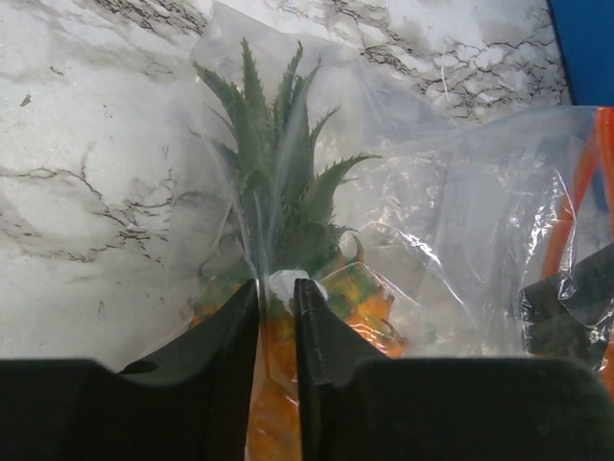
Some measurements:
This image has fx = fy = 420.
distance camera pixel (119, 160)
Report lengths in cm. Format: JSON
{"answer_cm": 20.6}

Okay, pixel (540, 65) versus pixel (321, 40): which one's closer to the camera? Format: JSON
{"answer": "pixel (321, 40)"}

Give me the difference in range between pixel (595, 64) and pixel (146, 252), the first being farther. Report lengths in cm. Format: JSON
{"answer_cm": 14.1}

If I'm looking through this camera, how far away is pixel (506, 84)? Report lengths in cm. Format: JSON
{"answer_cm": 33.9}

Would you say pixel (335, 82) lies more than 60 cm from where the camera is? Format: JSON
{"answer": false}

